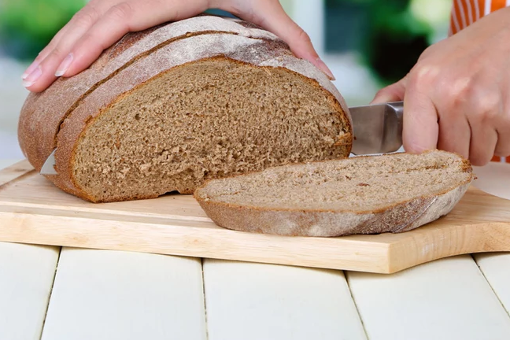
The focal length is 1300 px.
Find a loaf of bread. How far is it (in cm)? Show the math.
Position in the image: (182, 112)
Endpoints: (18, 134), (337, 93)
Size in pixels = √((337 − 18)² + (134 − 93)²) = 322 px
Physical size ≈ 18.0 cm
Depth = focal length × physical size / size in pixels = 1300 × 18.0 / 322 = 72.7 cm
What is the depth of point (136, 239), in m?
0.648
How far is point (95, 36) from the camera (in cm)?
71.9
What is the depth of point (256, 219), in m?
0.643
